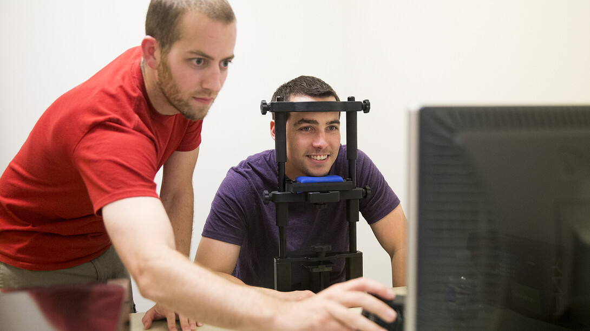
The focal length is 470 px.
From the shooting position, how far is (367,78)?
2742 millimetres

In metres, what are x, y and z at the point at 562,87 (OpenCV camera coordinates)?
(0.83, -0.24, 1.44)

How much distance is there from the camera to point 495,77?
1703 mm

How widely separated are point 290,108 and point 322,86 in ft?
1.28

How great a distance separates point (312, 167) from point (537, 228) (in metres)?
1.15

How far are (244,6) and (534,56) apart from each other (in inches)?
70.4

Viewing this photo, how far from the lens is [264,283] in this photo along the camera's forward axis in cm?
174

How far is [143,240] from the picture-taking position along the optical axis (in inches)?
29.8

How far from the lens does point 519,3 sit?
160 centimetres

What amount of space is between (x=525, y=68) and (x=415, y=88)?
0.67m

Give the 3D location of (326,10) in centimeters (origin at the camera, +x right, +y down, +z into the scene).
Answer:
(20, -99, 297)

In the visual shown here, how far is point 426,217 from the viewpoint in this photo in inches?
20.4

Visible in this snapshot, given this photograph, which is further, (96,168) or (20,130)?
(20,130)

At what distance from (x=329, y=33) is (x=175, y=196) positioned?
1853mm

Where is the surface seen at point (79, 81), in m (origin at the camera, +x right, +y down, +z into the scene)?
(-1.20, -0.47, 2.59)

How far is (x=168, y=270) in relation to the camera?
727mm

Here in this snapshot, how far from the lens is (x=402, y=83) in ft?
7.64

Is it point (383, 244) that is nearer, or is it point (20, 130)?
point (383, 244)

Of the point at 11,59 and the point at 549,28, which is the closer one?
the point at 549,28

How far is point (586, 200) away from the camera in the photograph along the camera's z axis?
555 millimetres

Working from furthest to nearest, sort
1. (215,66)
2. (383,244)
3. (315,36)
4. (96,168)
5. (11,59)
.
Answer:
(315,36) > (11,59) > (383,244) > (215,66) > (96,168)

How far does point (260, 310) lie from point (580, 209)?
445mm

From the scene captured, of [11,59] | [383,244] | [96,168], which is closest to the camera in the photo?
[96,168]
